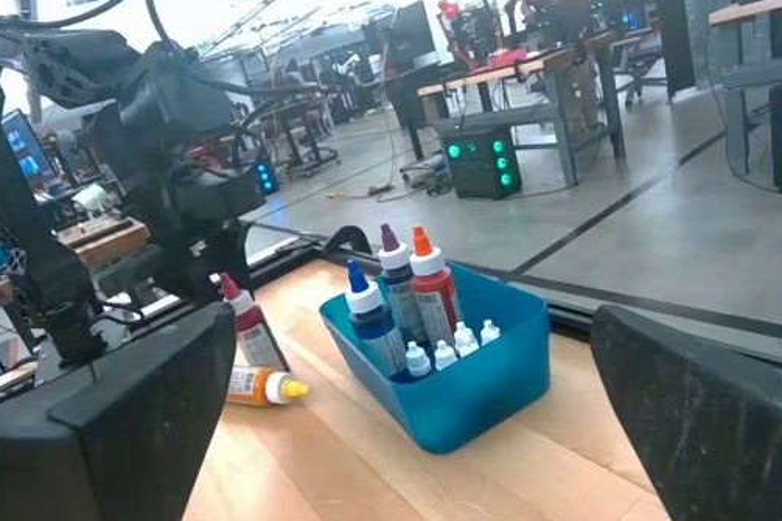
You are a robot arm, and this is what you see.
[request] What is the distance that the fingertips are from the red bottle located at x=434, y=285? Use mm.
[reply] Approx. 278 mm.
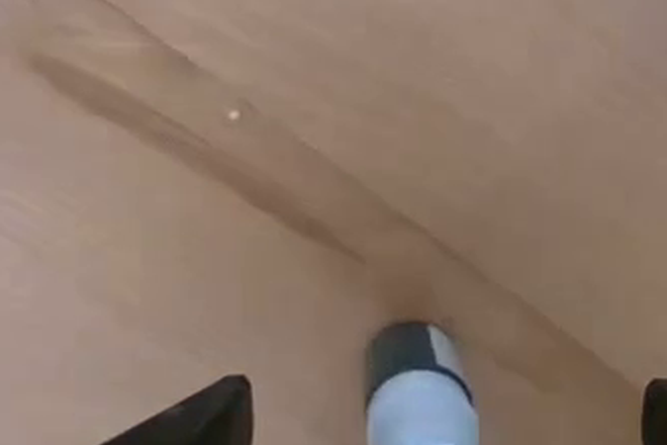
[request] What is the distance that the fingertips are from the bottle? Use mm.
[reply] Approx. 10 mm.
